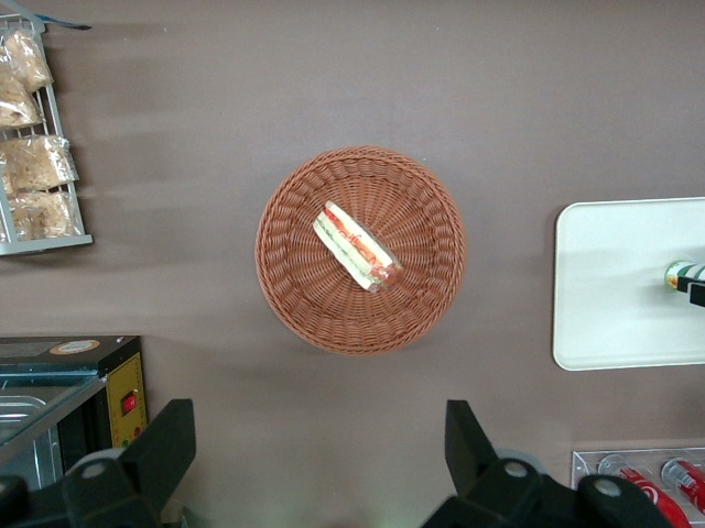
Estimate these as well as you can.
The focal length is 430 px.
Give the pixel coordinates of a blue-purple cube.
This image doesn't seem to have a blue-purple cube in it.
